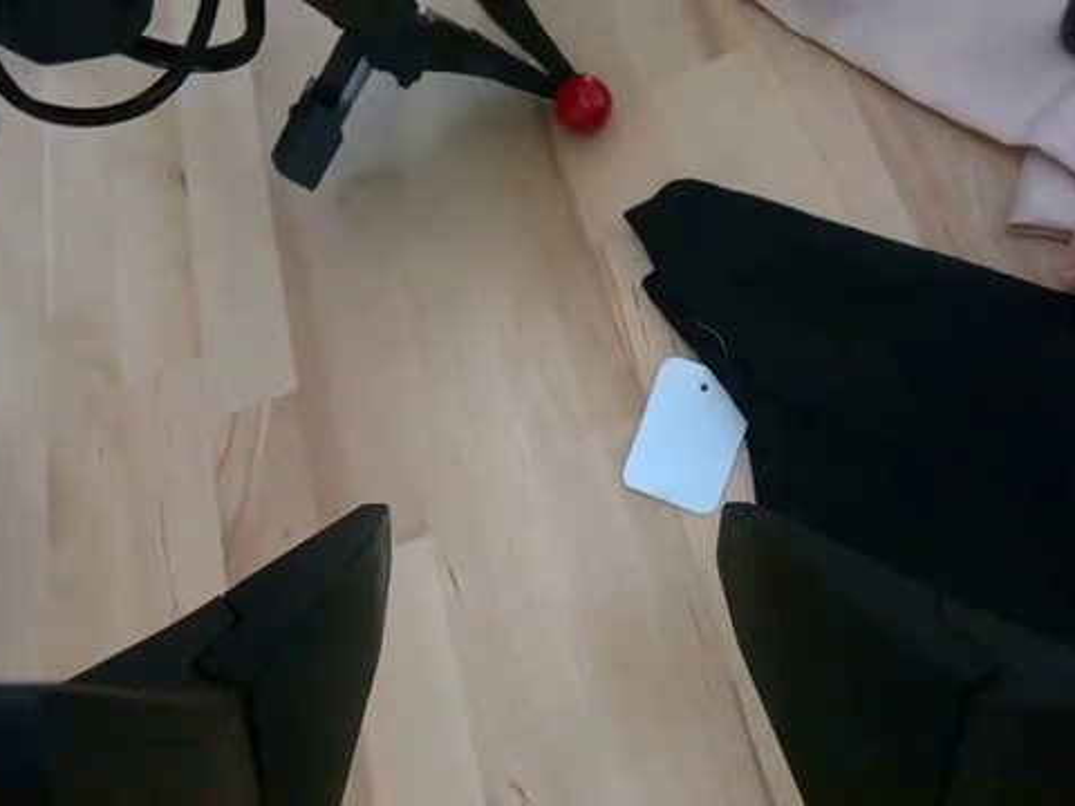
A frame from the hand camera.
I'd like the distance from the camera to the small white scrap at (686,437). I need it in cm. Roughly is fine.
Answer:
26 cm
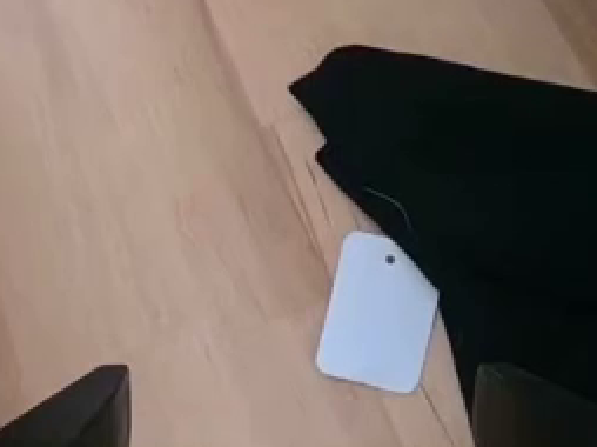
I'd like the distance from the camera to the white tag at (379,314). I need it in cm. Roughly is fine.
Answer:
26 cm
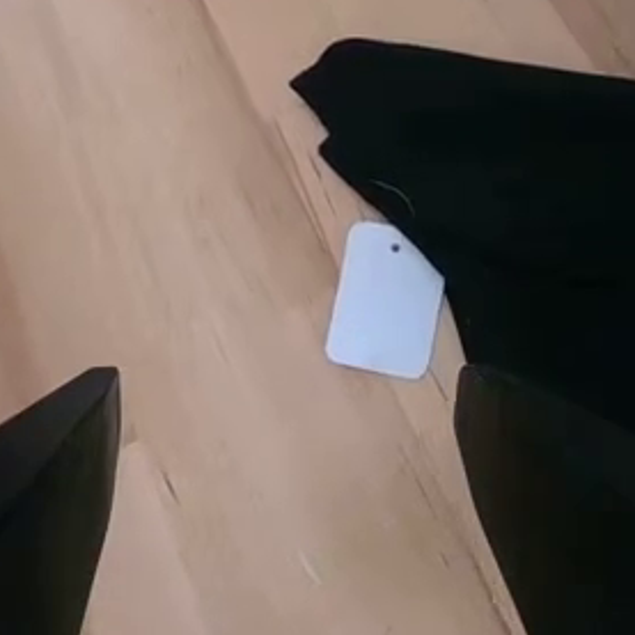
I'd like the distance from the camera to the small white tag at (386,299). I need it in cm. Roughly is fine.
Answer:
26 cm
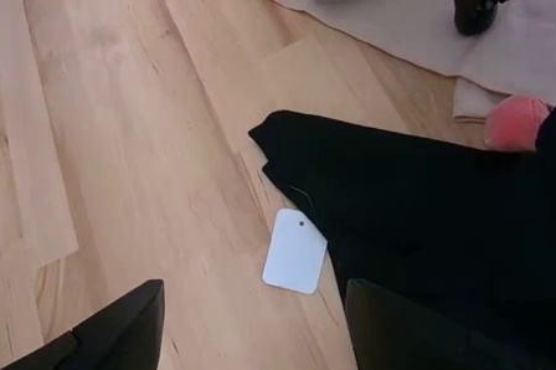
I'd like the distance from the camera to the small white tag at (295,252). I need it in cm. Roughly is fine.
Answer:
26 cm
